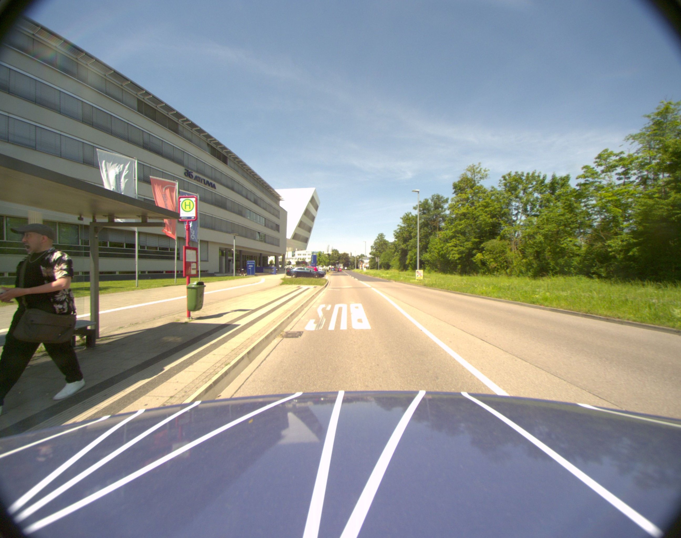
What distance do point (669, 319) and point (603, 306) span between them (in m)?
1.86

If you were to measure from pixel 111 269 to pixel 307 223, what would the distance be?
5887 cm

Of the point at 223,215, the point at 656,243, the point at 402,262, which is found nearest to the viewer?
the point at 656,243

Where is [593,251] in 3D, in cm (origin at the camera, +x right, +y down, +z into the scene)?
(2021, -163, 1918)

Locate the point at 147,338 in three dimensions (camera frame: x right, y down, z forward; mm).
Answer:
(-4028, 1380, 4963)

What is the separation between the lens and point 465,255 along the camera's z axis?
106ft

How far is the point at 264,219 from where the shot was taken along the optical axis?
4734 cm

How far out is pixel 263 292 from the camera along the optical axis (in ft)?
43.8

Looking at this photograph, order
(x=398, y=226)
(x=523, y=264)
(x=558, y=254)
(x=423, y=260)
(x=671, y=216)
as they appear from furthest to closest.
(x=398, y=226) > (x=423, y=260) > (x=523, y=264) > (x=558, y=254) > (x=671, y=216)

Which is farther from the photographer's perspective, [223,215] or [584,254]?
[223,215]

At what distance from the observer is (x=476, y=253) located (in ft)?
107

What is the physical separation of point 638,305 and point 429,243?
154ft

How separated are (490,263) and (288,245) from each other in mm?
54419

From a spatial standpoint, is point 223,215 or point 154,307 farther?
point 223,215

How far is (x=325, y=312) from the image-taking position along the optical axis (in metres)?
8.85

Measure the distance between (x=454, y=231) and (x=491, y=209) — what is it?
869 cm

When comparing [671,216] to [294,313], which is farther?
[671,216]

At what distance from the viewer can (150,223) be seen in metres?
3.94

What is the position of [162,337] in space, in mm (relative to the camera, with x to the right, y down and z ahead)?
(-3789, 1385, 5052)

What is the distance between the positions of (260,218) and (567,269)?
4408 centimetres

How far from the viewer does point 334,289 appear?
1734 cm

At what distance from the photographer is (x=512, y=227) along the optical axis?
29316 millimetres

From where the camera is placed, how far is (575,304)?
8794 mm
